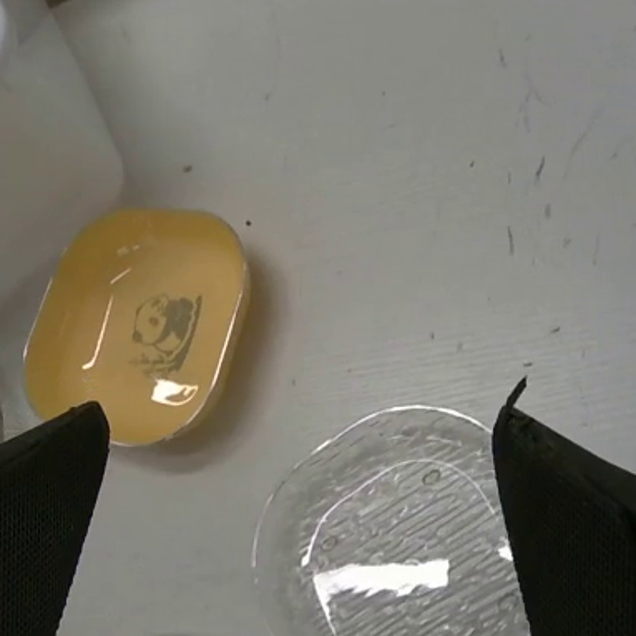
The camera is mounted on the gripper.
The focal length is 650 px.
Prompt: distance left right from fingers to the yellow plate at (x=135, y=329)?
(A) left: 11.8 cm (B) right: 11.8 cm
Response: (A)

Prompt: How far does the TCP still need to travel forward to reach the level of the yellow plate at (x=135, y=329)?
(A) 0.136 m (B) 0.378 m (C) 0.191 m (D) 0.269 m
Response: (C)

